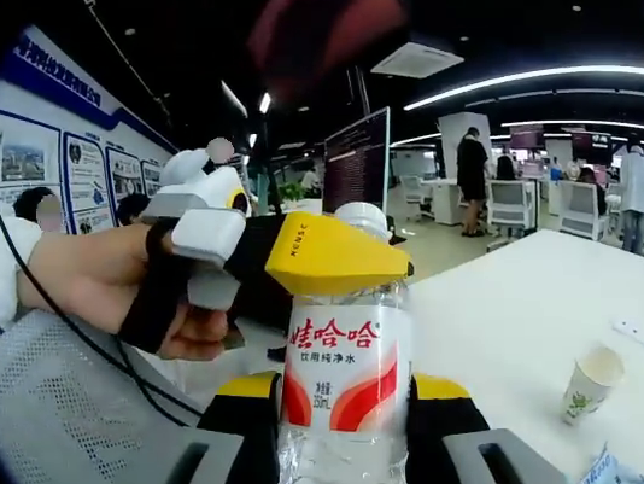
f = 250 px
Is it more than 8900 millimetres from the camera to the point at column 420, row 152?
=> nope
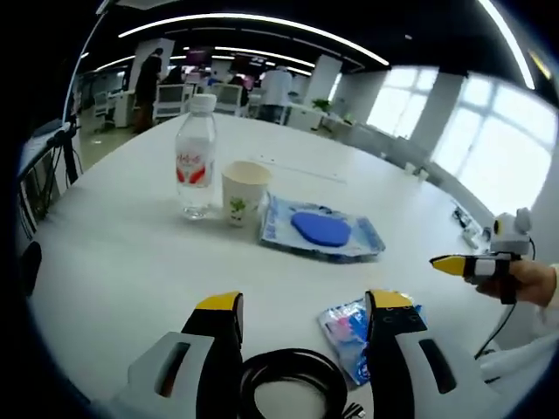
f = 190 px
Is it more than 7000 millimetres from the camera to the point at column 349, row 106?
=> nope
